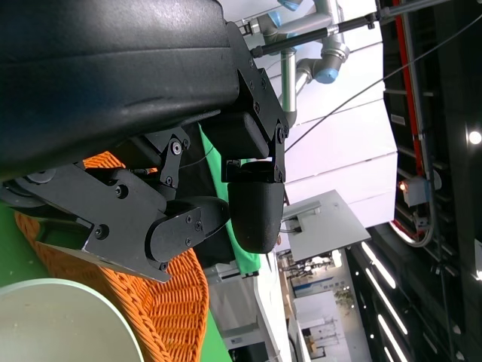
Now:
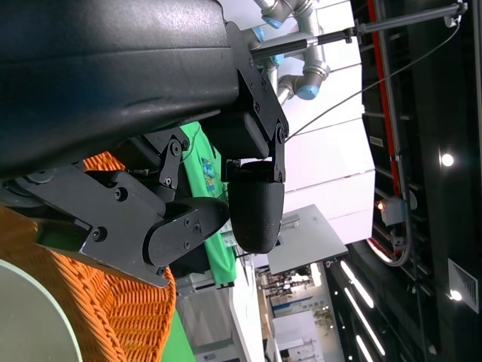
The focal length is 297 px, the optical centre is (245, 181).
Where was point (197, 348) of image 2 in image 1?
[224, 332]
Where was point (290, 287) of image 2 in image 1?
[311, 269]
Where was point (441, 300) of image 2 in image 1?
[467, 281]
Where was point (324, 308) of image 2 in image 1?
[345, 288]
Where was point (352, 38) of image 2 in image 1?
[374, 23]
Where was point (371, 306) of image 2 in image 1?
[393, 286]
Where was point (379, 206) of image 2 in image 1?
[402, 186]
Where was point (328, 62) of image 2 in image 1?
[347, 43]
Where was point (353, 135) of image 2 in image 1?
[374, 117]
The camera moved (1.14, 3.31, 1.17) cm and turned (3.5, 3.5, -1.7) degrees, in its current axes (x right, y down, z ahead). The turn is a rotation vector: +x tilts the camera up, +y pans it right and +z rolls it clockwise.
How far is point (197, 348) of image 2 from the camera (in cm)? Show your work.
Same point in image 1: (224, 332)
Lens distortion: small
Corrected for the turn = (224, 332) rotated by (-3.5, -3.5, 1.7) degrees = (200, 356)
Disparity in y = 356 - 348 = 8 px, too small to triangulate
Estimated depth ≈ 114.7 cm
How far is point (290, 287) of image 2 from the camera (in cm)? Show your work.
Same point in image 1: (311, 269)
Lens distortion: small
Corrected for the turn = (311, 269) rotated by (-3.5, -3.5, 1.7) degrees = (290, 290)
Disparity in y = 290 - 287 = 3 px, too small to triangulate
Estimated depth ≈ 423.3 cm
